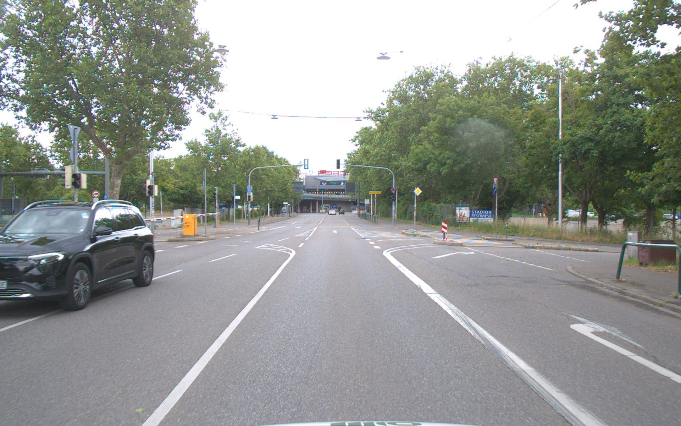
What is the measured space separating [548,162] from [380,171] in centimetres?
2281

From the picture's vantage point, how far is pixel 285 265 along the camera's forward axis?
1559cm

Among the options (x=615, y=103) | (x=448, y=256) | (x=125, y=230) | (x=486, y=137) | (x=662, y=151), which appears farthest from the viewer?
(x=486, y=137)

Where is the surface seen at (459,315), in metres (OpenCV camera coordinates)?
(1.68, 1.49, 8.49)

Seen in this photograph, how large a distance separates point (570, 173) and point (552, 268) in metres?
27.0

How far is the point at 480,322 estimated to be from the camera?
26.1 feet

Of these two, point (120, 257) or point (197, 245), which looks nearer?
point (120, 257)

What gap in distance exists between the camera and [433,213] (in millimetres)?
58036

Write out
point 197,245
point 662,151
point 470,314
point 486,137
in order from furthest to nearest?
1. point 486,137
2. point 197,245
3. point 662,151
4. point 470,314

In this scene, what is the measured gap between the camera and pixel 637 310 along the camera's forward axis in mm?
9348

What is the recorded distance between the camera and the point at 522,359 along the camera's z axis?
19.7ft

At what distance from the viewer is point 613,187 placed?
167 ft

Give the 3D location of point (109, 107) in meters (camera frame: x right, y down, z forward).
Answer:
(-13.38, -5.52, 32.34)

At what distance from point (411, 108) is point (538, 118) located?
2104 cm

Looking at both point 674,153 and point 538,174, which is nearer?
point 674,153

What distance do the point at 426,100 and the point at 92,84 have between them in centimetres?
4298

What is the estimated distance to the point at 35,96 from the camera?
1123 inches

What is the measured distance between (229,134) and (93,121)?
101ft

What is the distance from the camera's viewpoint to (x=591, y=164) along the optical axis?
41507mm

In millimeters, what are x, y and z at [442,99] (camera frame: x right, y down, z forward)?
(10013, -10900, 59788)

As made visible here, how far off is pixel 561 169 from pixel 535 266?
2788 cm

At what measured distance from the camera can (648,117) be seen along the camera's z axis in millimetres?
19001

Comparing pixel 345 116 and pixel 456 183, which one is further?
pixel 456 183
